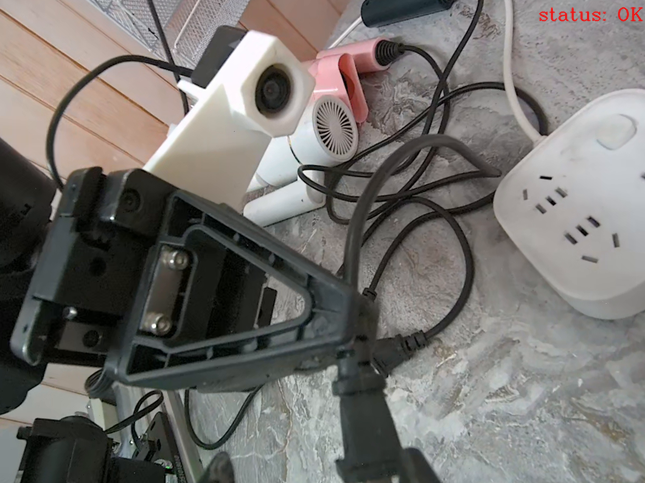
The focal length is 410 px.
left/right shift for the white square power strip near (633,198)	Right by 15 cm.
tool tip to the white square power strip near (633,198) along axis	12 cm.
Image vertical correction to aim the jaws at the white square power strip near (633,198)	Up.
